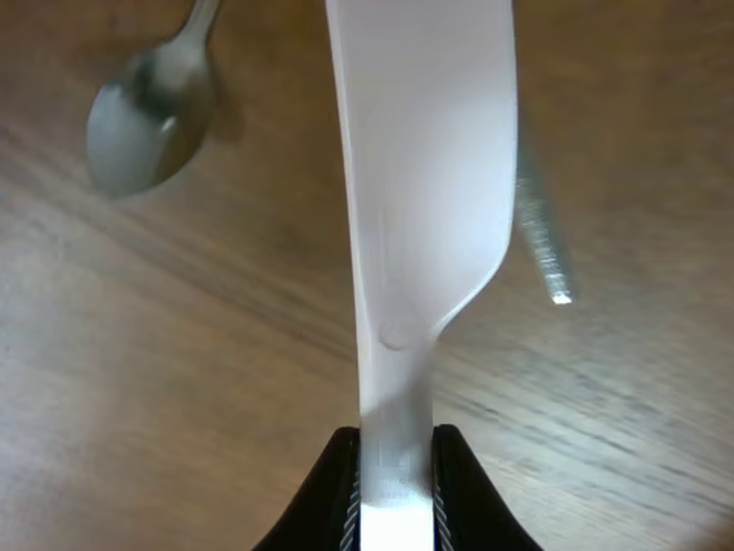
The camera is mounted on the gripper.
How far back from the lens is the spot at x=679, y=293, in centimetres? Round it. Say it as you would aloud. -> Fifteen centimetres.
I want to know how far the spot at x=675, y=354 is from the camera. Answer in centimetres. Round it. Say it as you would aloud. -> Sixteen centimetres.
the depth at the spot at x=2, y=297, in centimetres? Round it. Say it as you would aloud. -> Seventeen centimetres.
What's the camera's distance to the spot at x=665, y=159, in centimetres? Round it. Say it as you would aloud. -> Thirteen centimetres.
